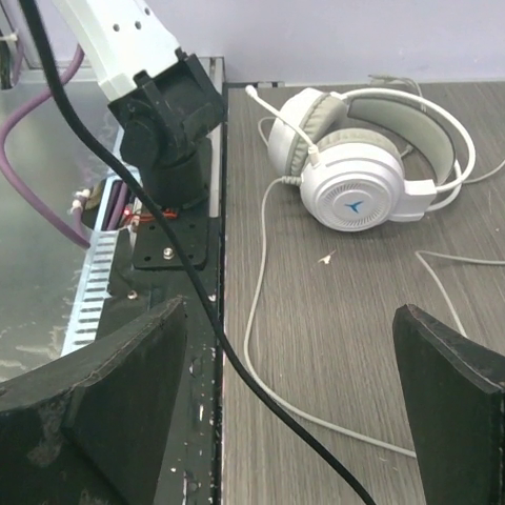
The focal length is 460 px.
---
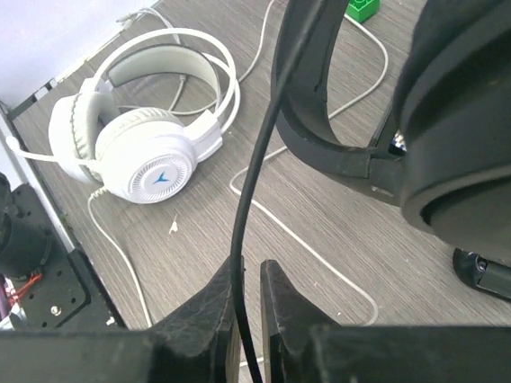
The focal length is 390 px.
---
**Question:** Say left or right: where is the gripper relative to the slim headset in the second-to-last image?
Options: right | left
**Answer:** left

